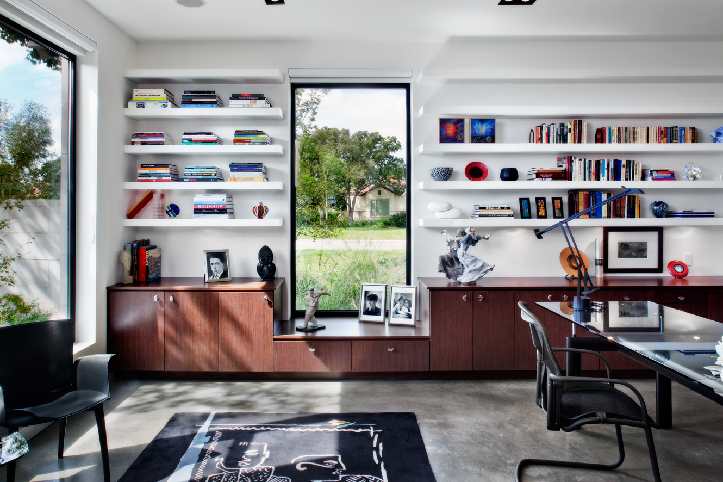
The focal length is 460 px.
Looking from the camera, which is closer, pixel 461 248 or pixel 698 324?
pixel 698 324

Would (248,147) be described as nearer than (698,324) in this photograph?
No

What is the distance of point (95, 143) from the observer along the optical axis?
3.38 metres

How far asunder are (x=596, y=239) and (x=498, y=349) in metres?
1.40

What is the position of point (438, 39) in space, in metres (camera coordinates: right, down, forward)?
(0.68, -1.79, 4.05)

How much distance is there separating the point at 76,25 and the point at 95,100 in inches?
20.0

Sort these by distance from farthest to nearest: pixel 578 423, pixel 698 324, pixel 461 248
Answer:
1. pixel 461 248
2. pixel 698 324
3. pixel 578 423

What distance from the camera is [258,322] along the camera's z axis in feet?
11.8

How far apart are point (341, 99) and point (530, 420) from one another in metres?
3.04

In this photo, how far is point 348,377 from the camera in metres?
3.68

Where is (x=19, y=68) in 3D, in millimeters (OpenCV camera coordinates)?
(-2099, -1055, 2779)

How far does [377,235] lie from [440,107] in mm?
1256

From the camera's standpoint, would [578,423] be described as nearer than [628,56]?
Yes

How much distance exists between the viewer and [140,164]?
407 centimetres

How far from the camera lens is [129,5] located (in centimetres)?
334

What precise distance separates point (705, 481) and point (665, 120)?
3.04 meters

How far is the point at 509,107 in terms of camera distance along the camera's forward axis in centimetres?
388

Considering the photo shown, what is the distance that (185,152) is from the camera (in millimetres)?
3871

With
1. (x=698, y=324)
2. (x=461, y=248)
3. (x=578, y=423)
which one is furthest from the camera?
(x=461, y=248)

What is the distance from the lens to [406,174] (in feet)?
13.8

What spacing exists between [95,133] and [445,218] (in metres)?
2.83

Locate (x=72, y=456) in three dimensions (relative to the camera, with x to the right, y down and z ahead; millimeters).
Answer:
(-1596, 1188, 2518)

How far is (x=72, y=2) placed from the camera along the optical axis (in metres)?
3.13
